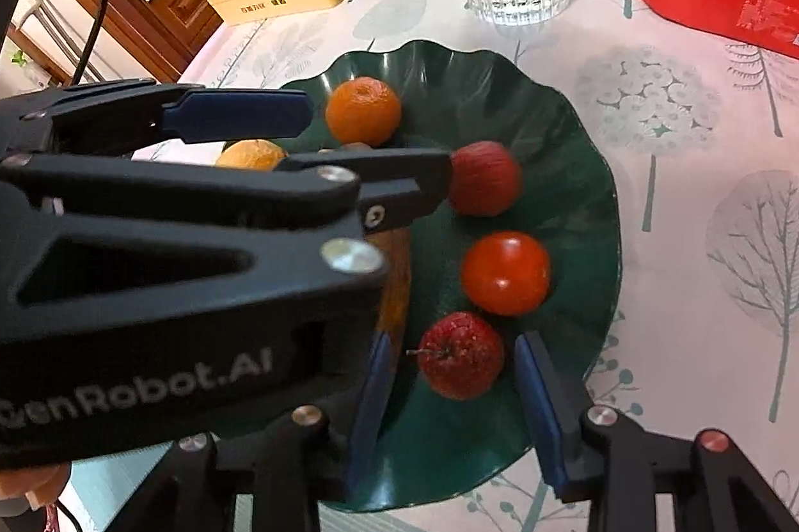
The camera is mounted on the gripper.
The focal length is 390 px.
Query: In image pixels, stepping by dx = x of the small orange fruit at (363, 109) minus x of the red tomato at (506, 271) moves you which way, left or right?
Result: left
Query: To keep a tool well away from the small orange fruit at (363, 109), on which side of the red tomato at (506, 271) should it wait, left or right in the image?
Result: right
